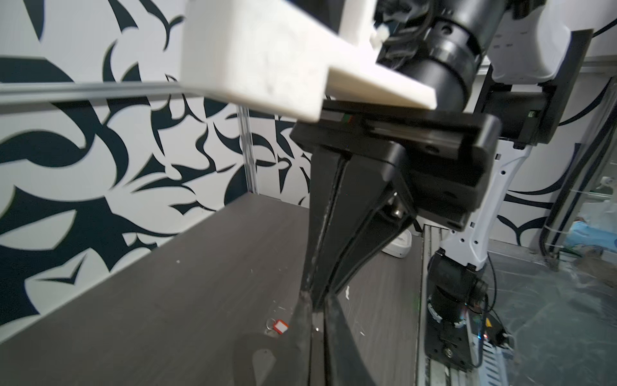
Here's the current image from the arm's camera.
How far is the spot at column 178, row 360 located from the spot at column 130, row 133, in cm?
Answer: 52.4
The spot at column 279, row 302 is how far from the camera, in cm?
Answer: 47.8
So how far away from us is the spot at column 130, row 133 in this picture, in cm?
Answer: 57.2
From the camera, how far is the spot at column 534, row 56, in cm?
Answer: 20.3
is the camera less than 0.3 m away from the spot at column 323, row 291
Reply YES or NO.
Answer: YES
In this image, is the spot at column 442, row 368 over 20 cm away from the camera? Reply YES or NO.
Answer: YES
